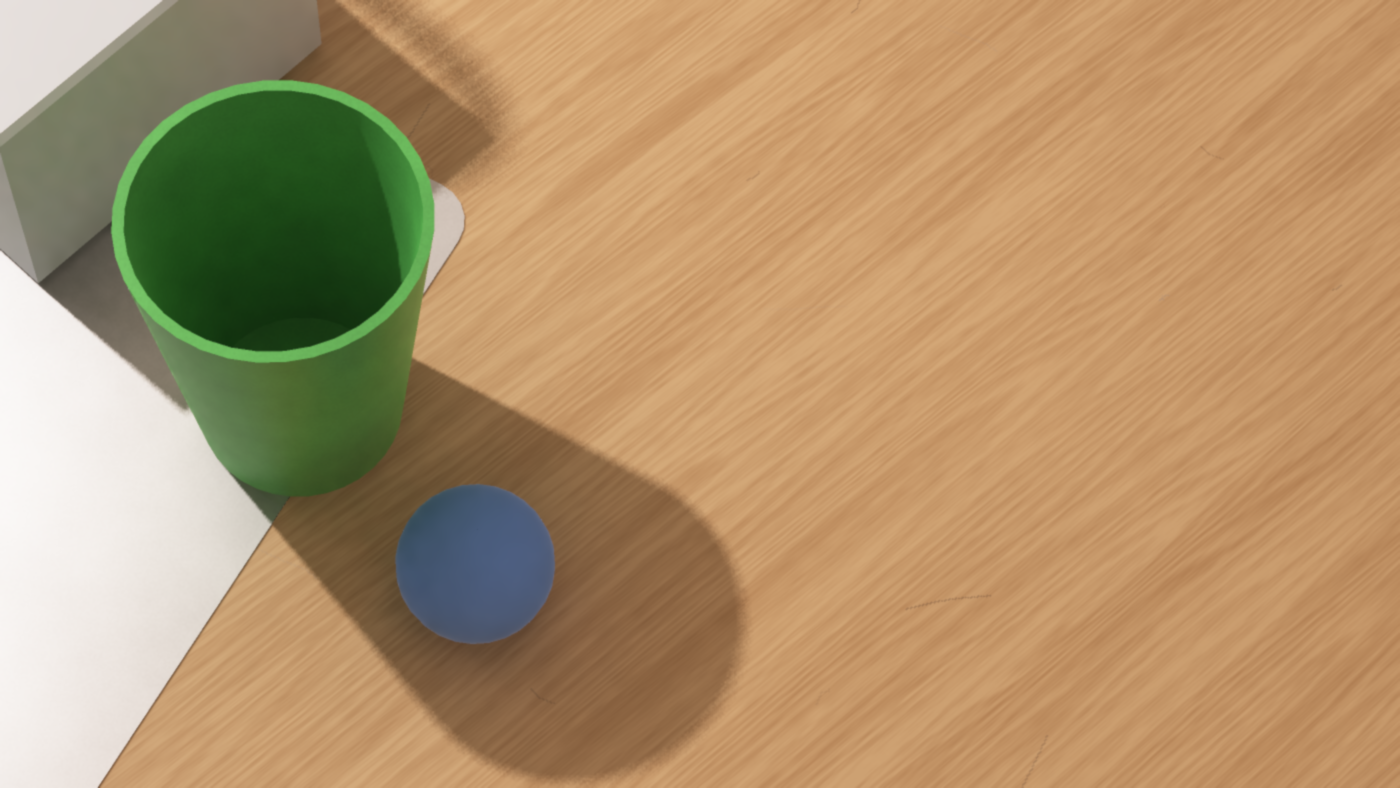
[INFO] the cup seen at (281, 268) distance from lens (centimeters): 92.5
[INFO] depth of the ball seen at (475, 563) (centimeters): 87.7
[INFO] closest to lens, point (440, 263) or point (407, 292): point (407, 292)
